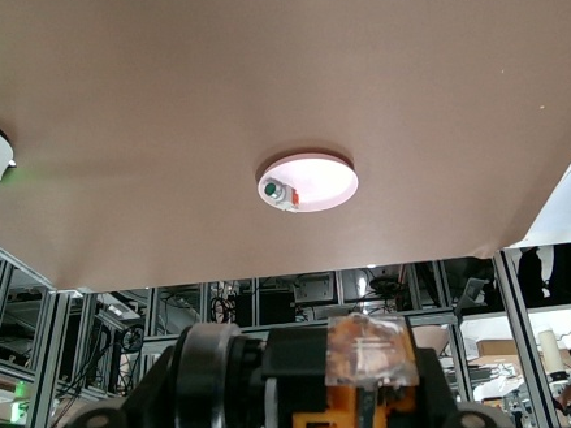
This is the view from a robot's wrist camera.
[request] what depth is the spot at 548,21 at
[reply] 621 mm
[request] 300 mm: is the spot at 432,402 farther than that from the camera?
[reply] nope
[request] In this photo, does the spot at 479,214 lie less than 2000 mm from the point the shot was taken from?
[reply] yep
[request] Could you check which is nearer to the camera, the spot at 498,191 or the spot at 83,82?
[reply] the spot at 83,82
[request] Need depth of the spot at 354,63 from the camera.
[reply] 679 mm
[request] Give me the direct distance from the spot at 61,185 to the spot at 83,82.
[reply] 284 mm
[request] So is the spot at 61,185 further from the camera than 400 mm, would you say?
[reply] yep
